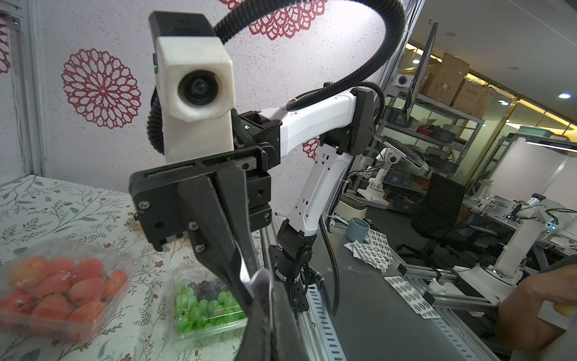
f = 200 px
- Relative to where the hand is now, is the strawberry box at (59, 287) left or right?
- Pretty sure it's left.
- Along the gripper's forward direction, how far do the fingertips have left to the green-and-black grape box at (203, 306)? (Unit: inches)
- Still 6 in.
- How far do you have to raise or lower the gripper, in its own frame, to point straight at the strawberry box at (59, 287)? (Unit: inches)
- It's 7 in down in the gripper's frame.
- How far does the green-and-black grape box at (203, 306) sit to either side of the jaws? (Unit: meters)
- About 0.12 m left, I think.
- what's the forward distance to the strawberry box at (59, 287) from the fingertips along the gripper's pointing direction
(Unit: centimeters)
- 14 cm more.
